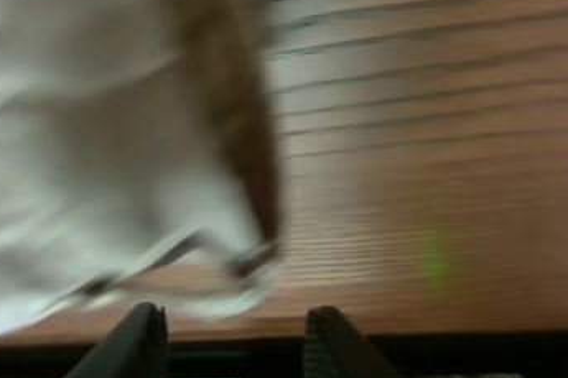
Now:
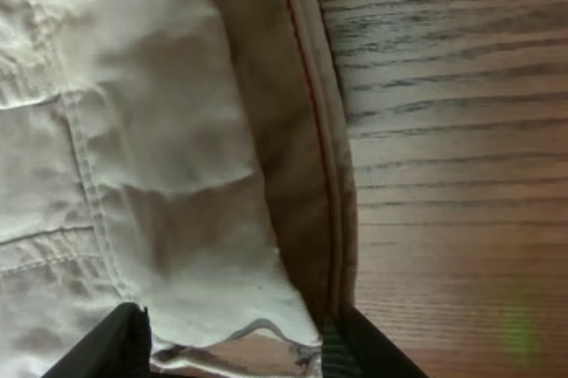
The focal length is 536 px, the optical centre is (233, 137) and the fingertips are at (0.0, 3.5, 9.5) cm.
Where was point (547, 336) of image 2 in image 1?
[456, 257]
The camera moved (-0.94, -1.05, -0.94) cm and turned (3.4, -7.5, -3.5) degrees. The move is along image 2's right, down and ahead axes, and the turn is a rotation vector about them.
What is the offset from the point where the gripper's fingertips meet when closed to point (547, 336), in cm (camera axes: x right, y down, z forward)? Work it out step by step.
Match in image 1: (456, 257)
Lens distortion: small, but the point shifts too little to triangulate reliably
Estimated depth ≈ 20.0 cm
Right of the camera ≈ 11.9 cm
Down from the camera ≈ 7.5 cm
From the fingertips = (right, down, depth) - fingertips = (11.9, 7.5, 20.0) - (0.0, 3.5, 9.5) = (11.9, 4.0, 10.5) cm
If I closed now, would that point be between the fingertips? no
